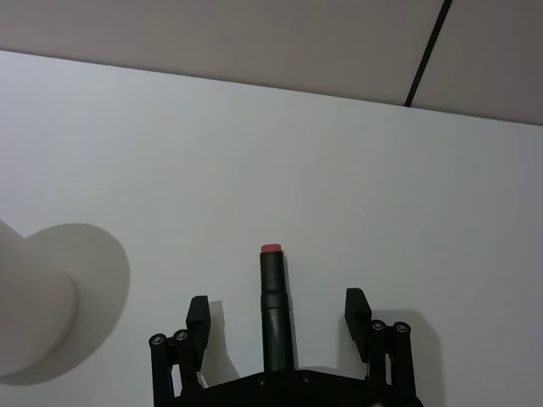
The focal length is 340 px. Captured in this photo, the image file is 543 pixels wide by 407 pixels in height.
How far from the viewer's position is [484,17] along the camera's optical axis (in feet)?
0.614

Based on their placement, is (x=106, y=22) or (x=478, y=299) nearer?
(x=478, y=299)

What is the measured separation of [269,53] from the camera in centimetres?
24.8

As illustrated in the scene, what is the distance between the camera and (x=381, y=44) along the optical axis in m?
0.218

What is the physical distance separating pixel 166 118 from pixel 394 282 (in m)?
0.206

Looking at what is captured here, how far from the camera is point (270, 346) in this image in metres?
0.172

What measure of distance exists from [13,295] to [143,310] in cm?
7.2

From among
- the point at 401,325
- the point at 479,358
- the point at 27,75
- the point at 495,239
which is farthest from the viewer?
the point at 27,75

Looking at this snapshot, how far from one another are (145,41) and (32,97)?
0.373ft

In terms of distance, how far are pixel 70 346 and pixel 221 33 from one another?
22.8cm

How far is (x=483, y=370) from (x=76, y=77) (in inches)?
14.52

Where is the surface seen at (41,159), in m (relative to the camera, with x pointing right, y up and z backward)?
(-0.179, 0.034, -0.259)

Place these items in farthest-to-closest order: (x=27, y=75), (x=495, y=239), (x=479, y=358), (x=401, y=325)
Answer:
1. (x=27, y=75)
2. (x=495, y=239)
3. (x=479, y=358)
4. (x=401, y=325)

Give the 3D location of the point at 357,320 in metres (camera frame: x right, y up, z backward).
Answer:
(0.039, -0.052, -0.147)

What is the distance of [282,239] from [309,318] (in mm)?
51

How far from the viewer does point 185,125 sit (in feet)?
0.858

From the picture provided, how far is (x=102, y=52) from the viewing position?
0.957ft

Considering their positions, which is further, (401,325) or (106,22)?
(106,22)

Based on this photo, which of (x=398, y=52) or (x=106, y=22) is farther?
(x=106, y=22)

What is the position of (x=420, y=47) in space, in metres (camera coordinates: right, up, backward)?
(0.096, 0.100, -0.212)

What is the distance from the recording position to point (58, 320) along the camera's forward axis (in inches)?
6.84

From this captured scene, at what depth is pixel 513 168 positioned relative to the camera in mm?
225

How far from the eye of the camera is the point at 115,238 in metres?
0.220
